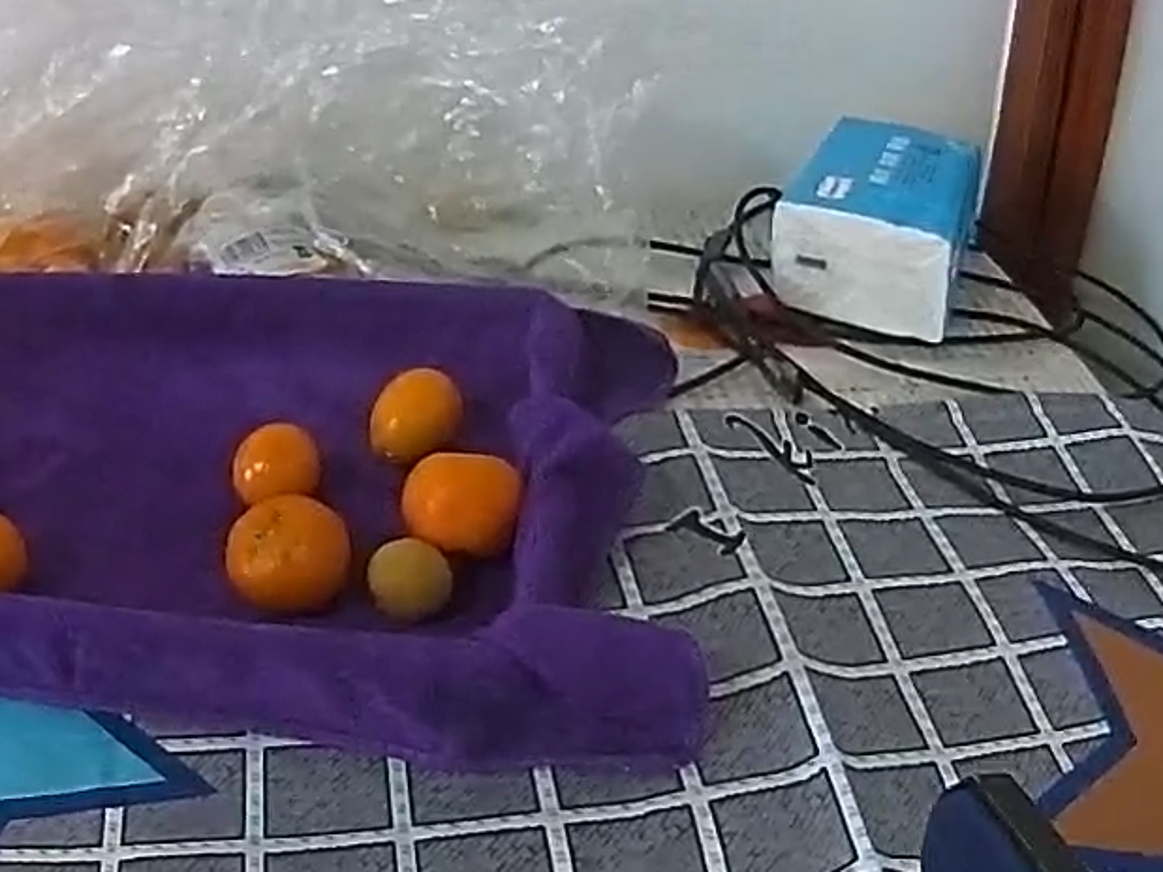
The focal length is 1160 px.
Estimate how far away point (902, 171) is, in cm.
53.3
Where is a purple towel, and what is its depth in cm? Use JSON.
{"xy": [111, 399], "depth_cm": 48.0}
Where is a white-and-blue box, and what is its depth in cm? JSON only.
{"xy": [874, 220], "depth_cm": 49.6}
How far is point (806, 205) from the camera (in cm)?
51.2
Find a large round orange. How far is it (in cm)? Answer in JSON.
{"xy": [290, 544], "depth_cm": 36.8}
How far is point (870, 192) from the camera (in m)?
0.51
